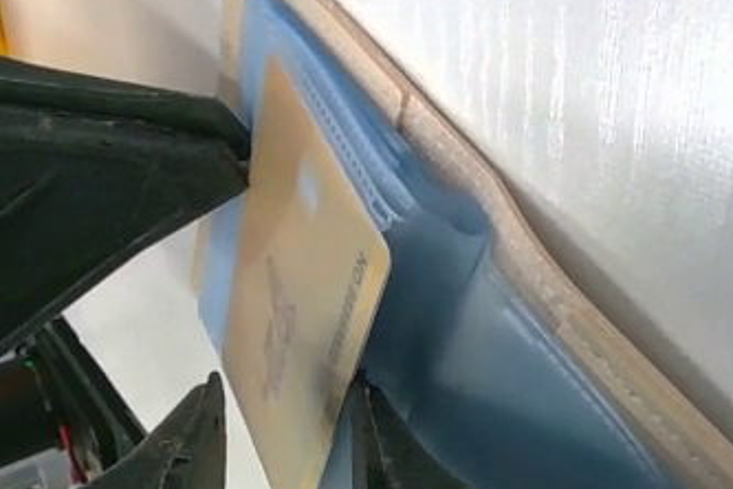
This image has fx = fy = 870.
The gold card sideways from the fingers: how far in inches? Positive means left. -0.2
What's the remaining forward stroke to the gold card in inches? 0.7
